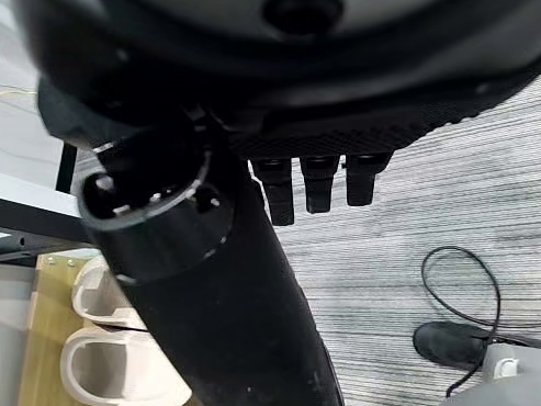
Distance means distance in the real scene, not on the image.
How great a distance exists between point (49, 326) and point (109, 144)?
0.540m

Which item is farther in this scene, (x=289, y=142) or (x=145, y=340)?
(x=145, y=340)

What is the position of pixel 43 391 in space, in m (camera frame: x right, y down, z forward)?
(-0.323, 0.268, 0.452)

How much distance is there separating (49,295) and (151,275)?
0.533m

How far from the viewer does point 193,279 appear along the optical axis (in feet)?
0.221

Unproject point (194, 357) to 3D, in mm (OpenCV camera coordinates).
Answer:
(-18, 36, 75)

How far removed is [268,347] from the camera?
76 millimetres

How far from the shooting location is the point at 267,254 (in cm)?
7.6

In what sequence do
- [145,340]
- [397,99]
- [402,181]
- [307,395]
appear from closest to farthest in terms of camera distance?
[397,99], [307,395], [145,340], [402,181]

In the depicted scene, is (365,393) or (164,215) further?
(365,393)

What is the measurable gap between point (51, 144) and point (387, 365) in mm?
1227

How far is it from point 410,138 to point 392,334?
1.974 ft

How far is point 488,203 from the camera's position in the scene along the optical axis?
1.867 feet

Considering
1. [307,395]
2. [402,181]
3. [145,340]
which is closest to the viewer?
[307,395]

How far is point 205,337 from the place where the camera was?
73mm

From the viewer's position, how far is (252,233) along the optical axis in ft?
0.241

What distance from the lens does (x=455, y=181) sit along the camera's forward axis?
1.981 feet

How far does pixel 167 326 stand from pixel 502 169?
664mm

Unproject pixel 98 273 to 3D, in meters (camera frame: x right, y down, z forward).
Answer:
(-0.269, 0.111, 0.514)

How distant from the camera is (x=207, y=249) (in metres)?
0.066

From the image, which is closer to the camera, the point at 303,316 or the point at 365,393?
the point at 303,316

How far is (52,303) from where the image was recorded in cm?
48.7

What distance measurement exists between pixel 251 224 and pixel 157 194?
2.1 cm
